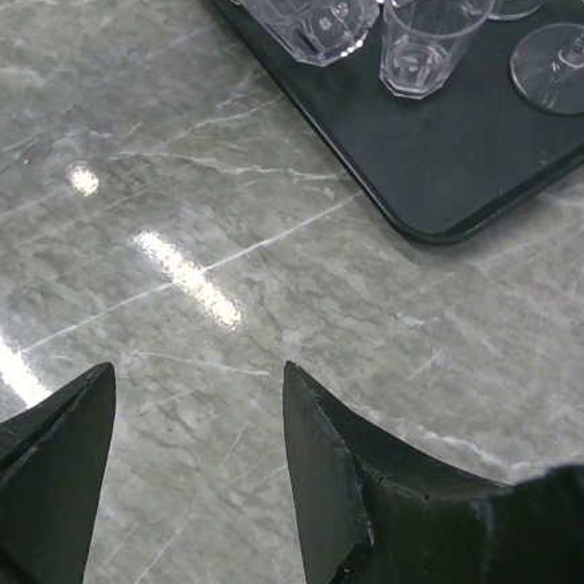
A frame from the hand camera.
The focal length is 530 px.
To avoid the black tray located at <444, 163>, the gripper should sidestep left.
the way the small tumbler located at <415, 59> has to move sideways to be horizontally centred in the shot: left.
The black tray located at <444, 163> is the target; the vertical direction the small tumbler located at <415, 59> needs to travel in the image is down.
